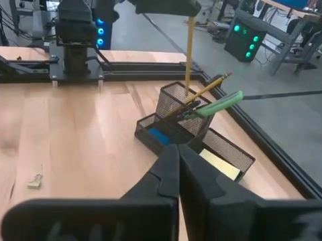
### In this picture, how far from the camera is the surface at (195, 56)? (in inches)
122.3 in

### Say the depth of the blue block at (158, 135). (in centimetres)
42.7 cm

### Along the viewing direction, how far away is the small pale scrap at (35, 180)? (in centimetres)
32.6 cm

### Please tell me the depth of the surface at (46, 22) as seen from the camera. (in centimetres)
235.1 cm

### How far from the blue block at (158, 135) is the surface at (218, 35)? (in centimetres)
397.1 cm

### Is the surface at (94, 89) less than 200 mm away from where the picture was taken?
nope

